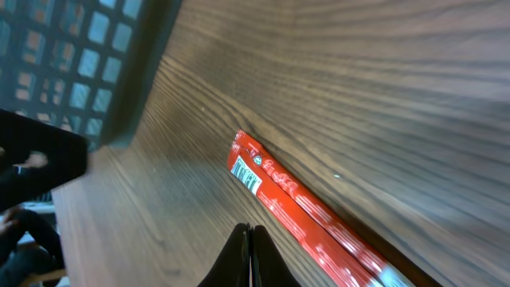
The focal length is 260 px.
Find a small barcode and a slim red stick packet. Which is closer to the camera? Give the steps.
Small barcode: pixel (252, 182), depth ≈ 18.4 cm
Slim red stick packet: pixel (355, 265), depth ≈ 13.1 cm
Comparison: 13.1 < 18.4
Closer to the camera: slim red stick packet
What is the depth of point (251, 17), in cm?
22.1
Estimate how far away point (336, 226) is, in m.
0.142
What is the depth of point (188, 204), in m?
0.245
